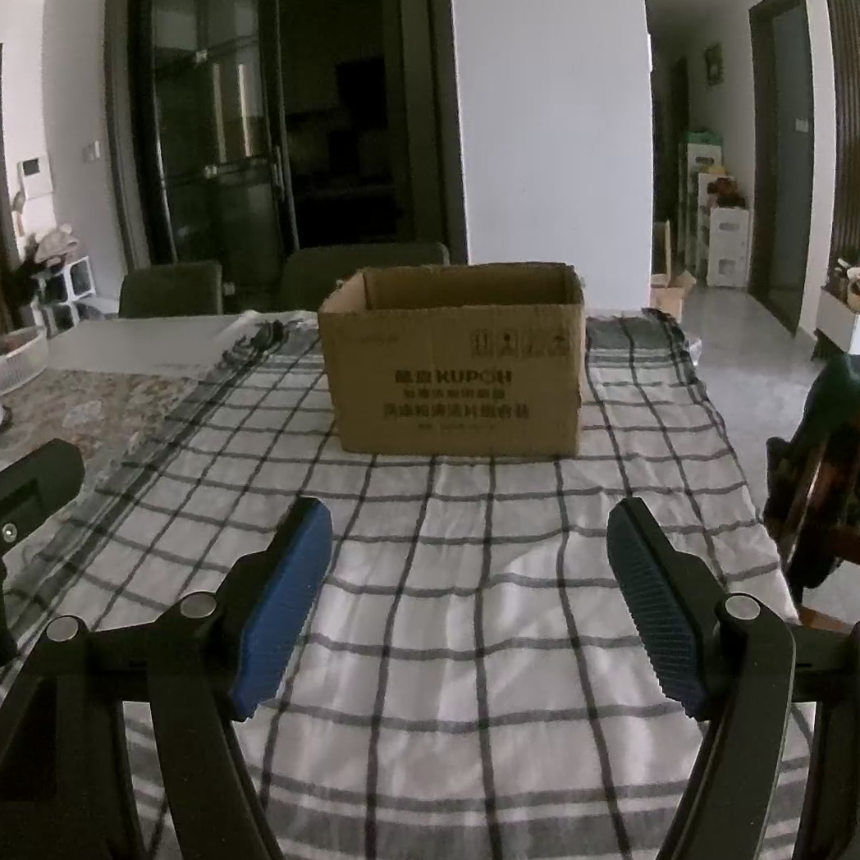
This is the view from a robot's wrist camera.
> Judging by the image, how wide do you think the cardboard box near (441, 359) is?
A: 23 centimetres B: 16 centimetres C: 11 centimetres D: 32 centimetres
A
